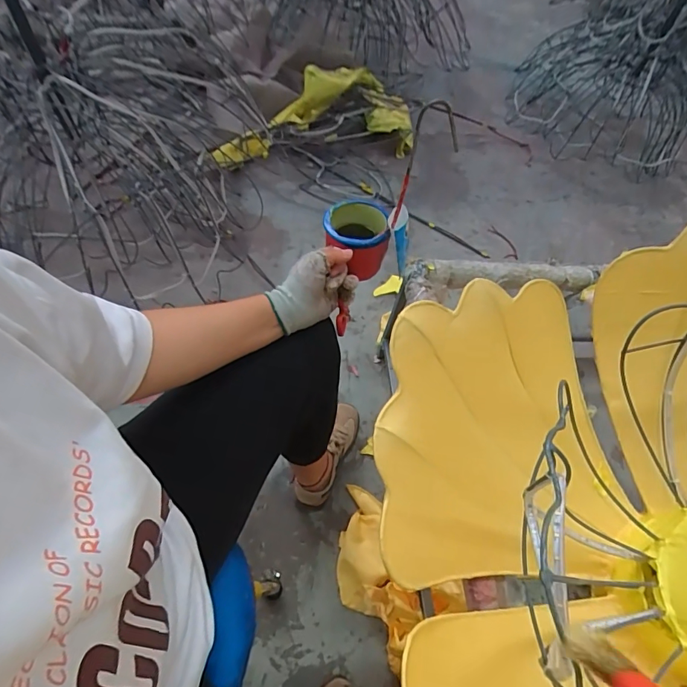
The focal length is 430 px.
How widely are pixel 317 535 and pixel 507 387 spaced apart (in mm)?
530

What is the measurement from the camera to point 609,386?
24.27 inches

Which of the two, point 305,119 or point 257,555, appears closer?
point 257,555

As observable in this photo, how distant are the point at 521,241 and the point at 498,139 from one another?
1.415 ft

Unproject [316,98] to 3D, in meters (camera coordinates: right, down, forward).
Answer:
(-0.083, -0.757, 1.323)

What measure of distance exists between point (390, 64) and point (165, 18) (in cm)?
79.0

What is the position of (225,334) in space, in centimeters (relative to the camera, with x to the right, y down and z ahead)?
(-13.5, -1.1, 49.1)

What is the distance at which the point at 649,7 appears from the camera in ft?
3.968

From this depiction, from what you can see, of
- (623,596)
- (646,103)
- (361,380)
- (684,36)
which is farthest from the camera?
(646,103)

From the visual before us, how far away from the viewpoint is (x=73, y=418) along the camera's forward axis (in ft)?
0.848

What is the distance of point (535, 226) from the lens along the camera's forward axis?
51.06 inches

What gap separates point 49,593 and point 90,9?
5.667ft

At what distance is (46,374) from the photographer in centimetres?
24.5

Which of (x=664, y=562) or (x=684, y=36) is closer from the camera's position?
(x=664, y=562)

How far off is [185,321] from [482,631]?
46.7 centimetres

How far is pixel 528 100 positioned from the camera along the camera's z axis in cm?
147.8

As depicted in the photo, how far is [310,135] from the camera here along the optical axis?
132.1cm

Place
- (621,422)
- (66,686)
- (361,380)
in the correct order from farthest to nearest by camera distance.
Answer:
(361,380) > (621,422) > (66,686)

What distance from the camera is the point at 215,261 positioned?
1.183m

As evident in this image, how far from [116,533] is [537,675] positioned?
0.469 meters

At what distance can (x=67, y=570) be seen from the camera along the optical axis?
0.711ft

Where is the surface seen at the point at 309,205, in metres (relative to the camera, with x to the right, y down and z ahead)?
(-0.104, -0.430, 1.334)

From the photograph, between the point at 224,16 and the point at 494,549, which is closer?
the point at 494,549
